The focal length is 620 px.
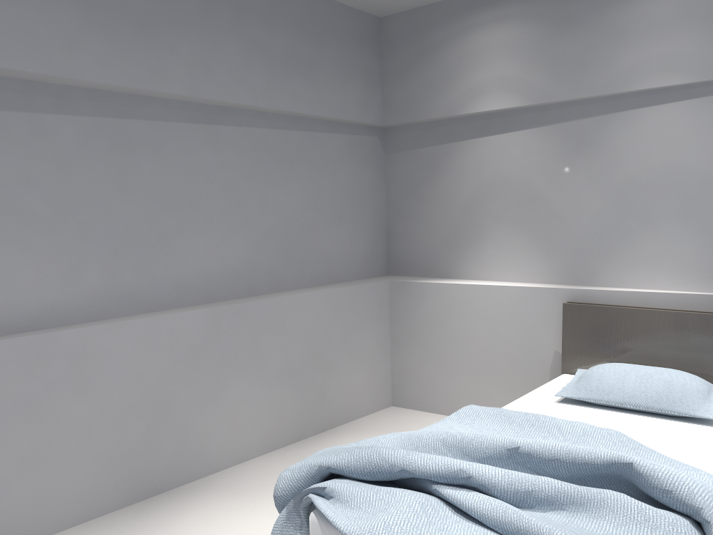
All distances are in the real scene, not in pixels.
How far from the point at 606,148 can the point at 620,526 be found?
2386mm

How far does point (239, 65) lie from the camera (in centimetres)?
340

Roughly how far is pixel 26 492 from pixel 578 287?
3.03 metres

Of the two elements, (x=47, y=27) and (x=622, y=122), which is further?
(x=622, y=122)

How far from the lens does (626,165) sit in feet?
11.5

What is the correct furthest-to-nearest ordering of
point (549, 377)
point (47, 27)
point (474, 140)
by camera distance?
point (474, 140)
point (549, 377)
point (47, 27)

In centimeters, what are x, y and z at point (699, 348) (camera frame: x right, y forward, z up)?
(173, 312, -41)

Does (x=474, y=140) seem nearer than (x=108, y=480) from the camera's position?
No

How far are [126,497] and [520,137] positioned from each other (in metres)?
3.02

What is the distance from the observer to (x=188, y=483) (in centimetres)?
322

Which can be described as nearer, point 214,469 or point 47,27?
point 47,27

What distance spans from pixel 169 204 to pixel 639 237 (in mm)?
2592

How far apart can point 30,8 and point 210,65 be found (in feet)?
3.00

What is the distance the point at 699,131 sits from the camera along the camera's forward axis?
3239mm

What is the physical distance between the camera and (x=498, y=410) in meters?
2.68

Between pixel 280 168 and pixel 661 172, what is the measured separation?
2181mm

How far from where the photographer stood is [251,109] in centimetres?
362

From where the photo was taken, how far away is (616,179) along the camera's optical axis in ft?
11.6

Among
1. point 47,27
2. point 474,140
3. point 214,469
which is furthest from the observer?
point 474,140

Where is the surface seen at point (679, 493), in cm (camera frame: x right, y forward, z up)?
(93, 178, -65)

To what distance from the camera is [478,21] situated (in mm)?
3913

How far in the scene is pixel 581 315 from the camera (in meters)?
3.51

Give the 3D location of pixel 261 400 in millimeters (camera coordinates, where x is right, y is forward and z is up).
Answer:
(-547, 3551, -767)
